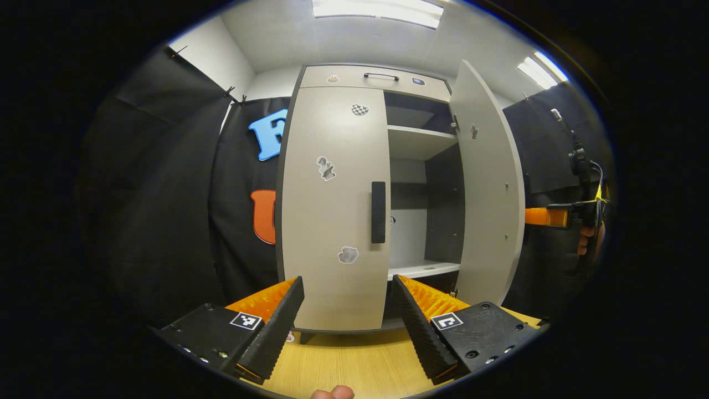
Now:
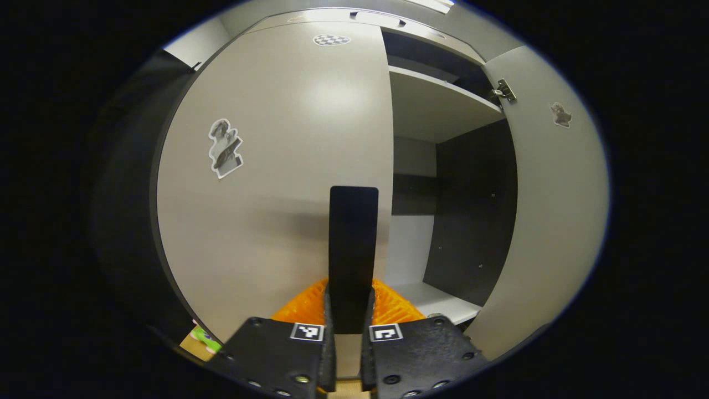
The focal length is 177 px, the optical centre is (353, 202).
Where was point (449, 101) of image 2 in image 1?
[422, 139]
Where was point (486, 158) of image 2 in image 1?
[451, 168]
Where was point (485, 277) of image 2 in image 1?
[459, 240]
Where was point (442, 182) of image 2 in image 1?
[430, 185]
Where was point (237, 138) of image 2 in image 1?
[331, 165]
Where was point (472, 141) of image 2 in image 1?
[444, 158]
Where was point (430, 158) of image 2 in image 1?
[422, 171]
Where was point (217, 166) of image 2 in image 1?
[324, 176]
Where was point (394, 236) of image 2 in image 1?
[401, 223]
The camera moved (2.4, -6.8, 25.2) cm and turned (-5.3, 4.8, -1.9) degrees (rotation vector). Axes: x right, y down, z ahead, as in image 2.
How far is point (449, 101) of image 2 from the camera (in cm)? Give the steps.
Same point in image 1: (422, 139)
Lens distortion: too large to triangulate
Estimated depth ≈ 20.0 cm
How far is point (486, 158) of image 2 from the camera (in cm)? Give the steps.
Same point in image 1: (451, 168)
Lens distortion: too large to triangulate
Estimated depth ≈ 26.1 cm
